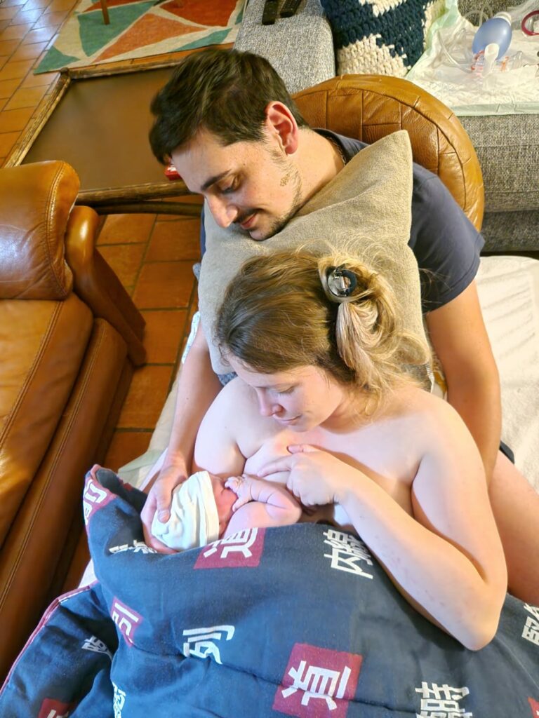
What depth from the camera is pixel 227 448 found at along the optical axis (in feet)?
3.08

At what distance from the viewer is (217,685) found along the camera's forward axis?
70cm

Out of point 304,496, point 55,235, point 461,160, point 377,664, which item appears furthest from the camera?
point 55,235

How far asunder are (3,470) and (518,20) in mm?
2334

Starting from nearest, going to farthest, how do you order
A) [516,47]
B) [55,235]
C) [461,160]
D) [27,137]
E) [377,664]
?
[377,664] < [461,160] < [55,235] < [516,47] < [27,137]

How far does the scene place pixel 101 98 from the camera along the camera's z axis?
8.00 feet

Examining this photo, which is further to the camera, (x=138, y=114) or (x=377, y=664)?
(x=138, y=114)

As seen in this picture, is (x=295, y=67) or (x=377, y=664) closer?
(x=377, y=664)

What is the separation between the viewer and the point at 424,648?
714mm

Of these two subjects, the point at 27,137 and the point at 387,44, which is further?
the point at 27,137

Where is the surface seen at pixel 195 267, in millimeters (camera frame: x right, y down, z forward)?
(-180, -223, 1164)

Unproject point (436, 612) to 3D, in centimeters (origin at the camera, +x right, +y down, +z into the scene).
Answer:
(24, 37, 69)

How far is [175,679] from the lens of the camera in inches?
29.4

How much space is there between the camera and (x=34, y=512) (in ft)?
4.18

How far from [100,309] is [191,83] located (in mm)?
945

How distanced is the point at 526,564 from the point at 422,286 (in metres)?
0.55

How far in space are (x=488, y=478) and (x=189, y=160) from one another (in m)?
0.82

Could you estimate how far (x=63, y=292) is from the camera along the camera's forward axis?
145 cm

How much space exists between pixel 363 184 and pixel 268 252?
0.68ft

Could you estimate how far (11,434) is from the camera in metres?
1.24

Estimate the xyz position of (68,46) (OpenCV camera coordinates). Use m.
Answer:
(-1.59, -2.47, 3.78)

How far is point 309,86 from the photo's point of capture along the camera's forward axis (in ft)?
4.66

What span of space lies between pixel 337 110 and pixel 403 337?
0.64 meters
